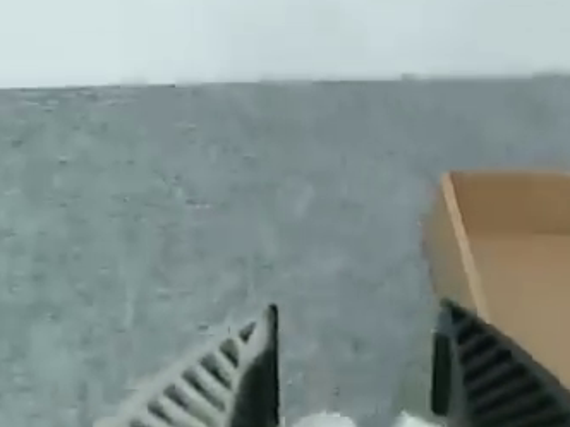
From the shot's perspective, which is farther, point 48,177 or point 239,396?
point 48,177

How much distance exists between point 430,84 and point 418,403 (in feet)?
0.728

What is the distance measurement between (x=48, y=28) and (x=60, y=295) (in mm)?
187

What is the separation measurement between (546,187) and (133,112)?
0.767ft

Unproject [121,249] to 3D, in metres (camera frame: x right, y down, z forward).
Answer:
(-0.079, 0.017, 0.386)

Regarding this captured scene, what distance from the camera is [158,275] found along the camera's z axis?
1.236 feet

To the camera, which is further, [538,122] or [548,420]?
[538,122]

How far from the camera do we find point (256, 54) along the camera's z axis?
0.500 metres

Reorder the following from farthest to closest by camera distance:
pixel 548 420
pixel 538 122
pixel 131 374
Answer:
1. pixel 538 122
2. pixel 131 374
3. pixel 548 420

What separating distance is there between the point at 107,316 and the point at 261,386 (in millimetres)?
259

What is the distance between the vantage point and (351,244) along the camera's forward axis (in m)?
0.394

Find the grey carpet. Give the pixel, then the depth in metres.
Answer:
[43,216], 0.398 metres

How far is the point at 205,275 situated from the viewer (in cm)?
37.8

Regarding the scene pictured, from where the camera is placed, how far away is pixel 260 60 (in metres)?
0.502

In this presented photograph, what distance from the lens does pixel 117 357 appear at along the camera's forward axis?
13.64 inches

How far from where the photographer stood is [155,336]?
0.354m

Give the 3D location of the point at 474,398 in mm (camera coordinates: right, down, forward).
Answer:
(24, 24, 98)

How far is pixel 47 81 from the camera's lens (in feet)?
1.608
